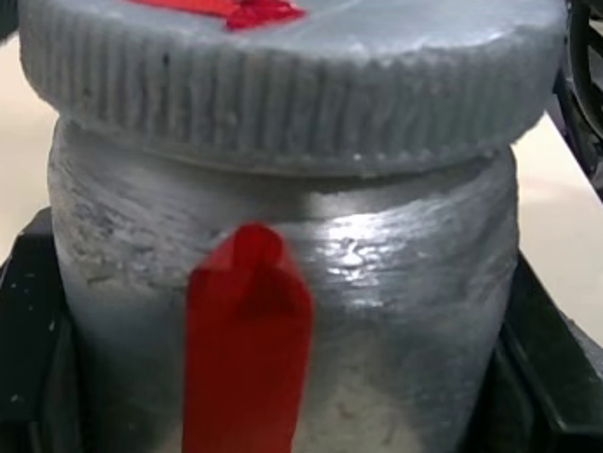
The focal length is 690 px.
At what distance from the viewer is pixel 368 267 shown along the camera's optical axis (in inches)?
2.23

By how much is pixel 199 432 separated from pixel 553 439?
3.0 centimetres

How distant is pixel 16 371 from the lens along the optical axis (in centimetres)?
5.9

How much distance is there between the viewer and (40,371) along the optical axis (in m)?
0.059

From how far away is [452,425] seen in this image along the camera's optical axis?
2.68 inches

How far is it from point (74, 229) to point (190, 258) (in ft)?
0.041

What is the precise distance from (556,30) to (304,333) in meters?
0.033

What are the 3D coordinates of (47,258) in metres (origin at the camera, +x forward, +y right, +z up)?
(0.070, -0.027, -0.004)

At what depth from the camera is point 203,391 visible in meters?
0.059

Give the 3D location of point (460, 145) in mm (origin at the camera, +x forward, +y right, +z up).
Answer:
(56, 12, 6)

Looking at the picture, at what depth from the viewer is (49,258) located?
0.230 ft

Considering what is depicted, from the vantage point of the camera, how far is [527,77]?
5.8 centimetres

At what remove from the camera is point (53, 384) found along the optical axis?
0.060m

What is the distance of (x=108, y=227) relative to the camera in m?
0.057

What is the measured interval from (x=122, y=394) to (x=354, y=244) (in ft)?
0.087

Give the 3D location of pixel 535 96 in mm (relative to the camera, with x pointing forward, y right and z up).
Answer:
(59, 19, 11)

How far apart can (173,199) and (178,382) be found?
17 mm

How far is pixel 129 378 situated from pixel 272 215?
0.070ft
